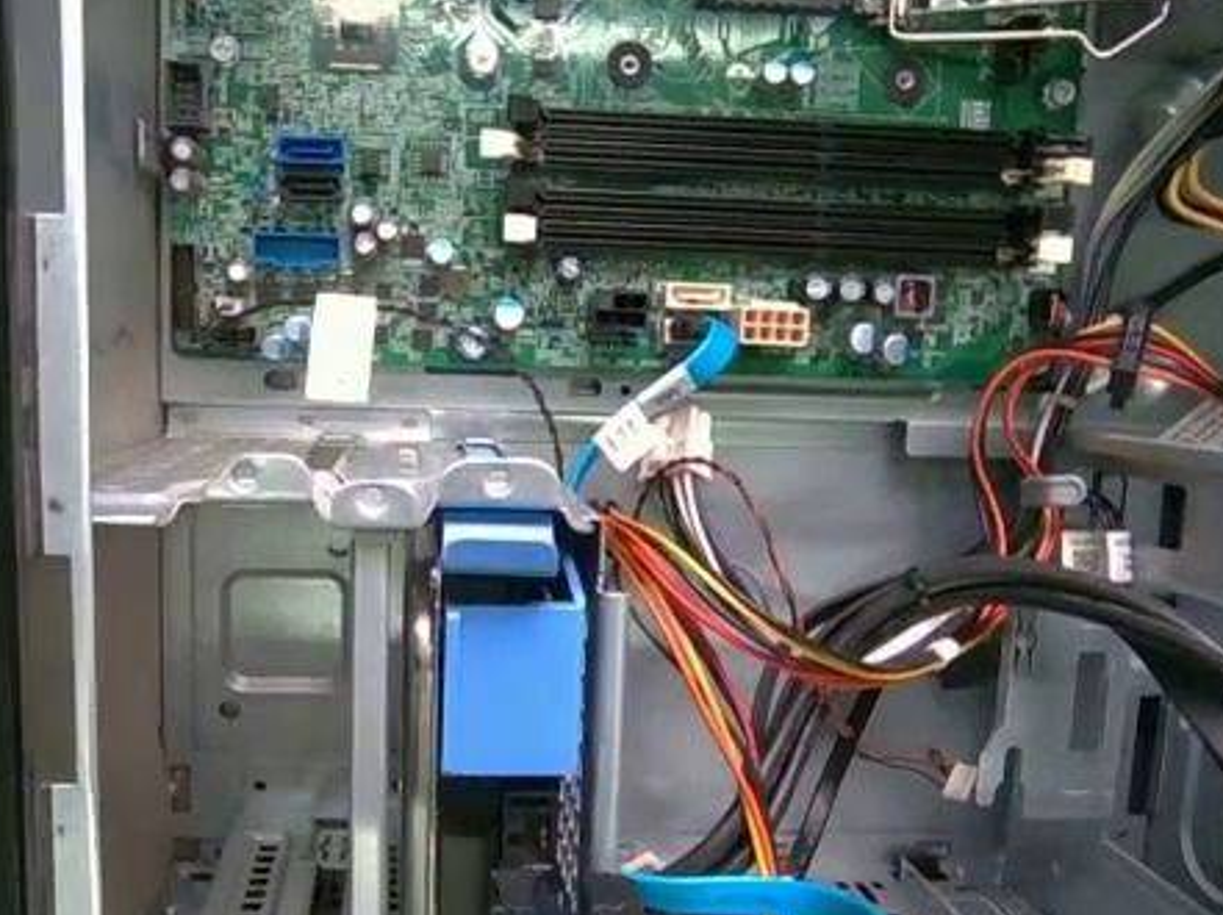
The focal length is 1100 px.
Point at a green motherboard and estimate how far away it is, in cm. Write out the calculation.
Location: (539, 81)
Edge pixels: (168, 93), (1077, 102)
Span in pixels = sqrt((1077 - 168)^2 + (102 - 93)^2) = 909 px
Actual span ≈ 24.1 cm
Depth = focal length * actual span / span in pixels = 1100 * 24.1 / 909 = 29.2 cm
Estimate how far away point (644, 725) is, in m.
0.327
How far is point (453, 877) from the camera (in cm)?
17.1
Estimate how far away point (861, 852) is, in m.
0.335
